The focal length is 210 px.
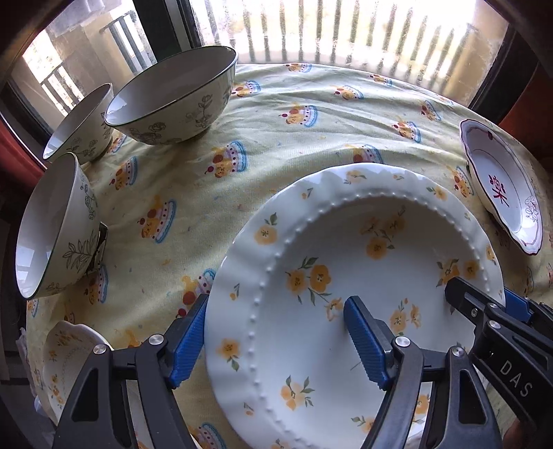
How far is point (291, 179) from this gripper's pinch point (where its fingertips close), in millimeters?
85

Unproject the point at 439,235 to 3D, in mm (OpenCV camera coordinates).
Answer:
(108, -4, 113)

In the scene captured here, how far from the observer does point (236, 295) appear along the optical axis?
0.318 feet

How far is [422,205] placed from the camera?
110mm

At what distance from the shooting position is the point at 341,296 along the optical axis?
0.391 feet

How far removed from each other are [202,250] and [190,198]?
4.7 cm

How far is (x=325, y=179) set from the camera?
0.110 m

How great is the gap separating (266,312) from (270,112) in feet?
0.600

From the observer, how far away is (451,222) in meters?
0.106

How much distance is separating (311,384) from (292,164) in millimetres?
153

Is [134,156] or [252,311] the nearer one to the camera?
[252,311]

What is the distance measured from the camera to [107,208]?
160 mm

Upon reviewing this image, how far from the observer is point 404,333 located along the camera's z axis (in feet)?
0.364

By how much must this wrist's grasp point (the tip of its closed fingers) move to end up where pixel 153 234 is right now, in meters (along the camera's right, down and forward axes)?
(-0.100, -0.041, 0.018)

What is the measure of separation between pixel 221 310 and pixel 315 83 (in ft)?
0.832

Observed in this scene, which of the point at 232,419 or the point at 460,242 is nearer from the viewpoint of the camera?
the point at 232,419

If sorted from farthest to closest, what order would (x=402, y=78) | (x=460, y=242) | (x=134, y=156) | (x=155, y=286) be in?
(x=402, y=78) > (x=134, y=156) > (x=155, y=286) > (x=460, y=242)

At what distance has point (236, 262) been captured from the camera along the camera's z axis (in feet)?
0.332

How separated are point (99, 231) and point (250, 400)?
6.73 inches

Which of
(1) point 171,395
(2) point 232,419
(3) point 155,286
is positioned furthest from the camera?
(3) point 155,286

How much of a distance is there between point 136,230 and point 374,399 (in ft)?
0.712

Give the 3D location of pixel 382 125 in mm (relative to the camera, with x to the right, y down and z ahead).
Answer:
(106, -118, 175)

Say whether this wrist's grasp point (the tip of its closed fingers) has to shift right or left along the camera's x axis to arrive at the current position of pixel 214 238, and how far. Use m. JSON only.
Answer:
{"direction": "left", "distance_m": 0.044}

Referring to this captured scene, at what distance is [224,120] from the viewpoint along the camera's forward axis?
0.602 ft

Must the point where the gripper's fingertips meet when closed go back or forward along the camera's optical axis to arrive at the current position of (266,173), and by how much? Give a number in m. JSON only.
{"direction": "forward", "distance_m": 0.027}

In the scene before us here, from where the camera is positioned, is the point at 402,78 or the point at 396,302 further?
the point at 402,78

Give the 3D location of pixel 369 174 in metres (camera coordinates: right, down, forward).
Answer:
(0.053, -0.039, 0.112)
